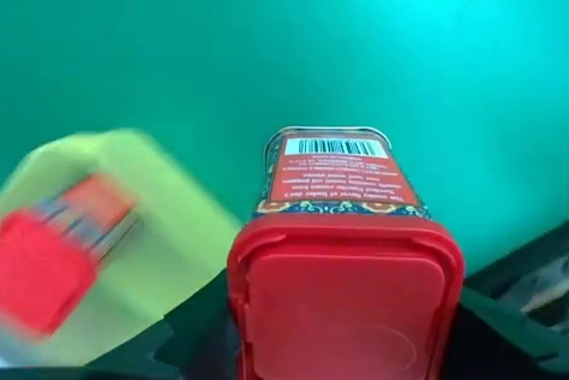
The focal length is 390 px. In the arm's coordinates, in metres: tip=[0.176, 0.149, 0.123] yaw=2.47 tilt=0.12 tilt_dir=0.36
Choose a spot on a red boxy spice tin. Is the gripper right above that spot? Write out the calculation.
Red boxy spice tin: at (340, 206)
Spot straight below the gripper: (331, 285)
Error right in the picture ≈ 0.001 m
Error up in the picture ≈ 0.031 m
Picture right, in the arm's axes = (cos(yaw), sin(yaw)) = (cos(2.47), sin(2.47)) = (-0.783, 0.622)
Picture up, in the arm's axes = (-sin(yaw), cos(yaw)) = (-0.622, -0.783)
Move = error right × picture right + error up × picture up = 0.001 × (-0.783, 0.622) + 0.031 × (-0.622, -0.783) = (-0.020, -0.024) m
New position = tip + move = (0.176, 0.149) + (-0.020, -0.024) = (0.156, 0.125) m
Distance to move = √((-0.020)² + (-0.024)²) = 0.031 m
Lined up (within 0.02 m)? 0.031 ≥ 0.02, so no
